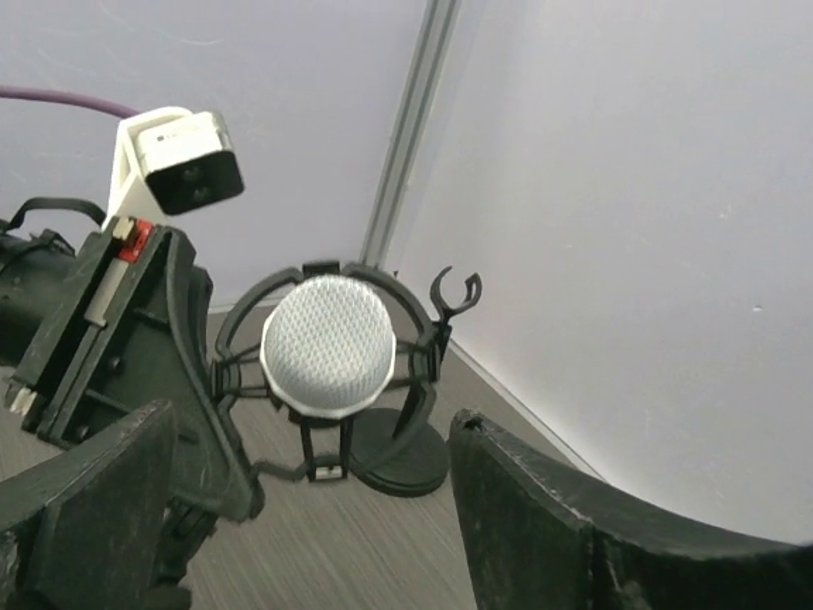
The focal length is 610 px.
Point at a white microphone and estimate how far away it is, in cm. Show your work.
Location: (326, 352)
Edge pixels: (318, 416), (338, 275)
Apparent span = sqrt((338 - 318)^2 + (416 - 275)^2) = 142 px
Actual span: about 5.2 cm
Distance from the camera = focal length * actual span / apparent span = 610 * 5.2 / 142 = 22.3 cm
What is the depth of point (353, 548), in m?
0.527
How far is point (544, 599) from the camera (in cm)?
8.8
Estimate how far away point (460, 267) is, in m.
0.822
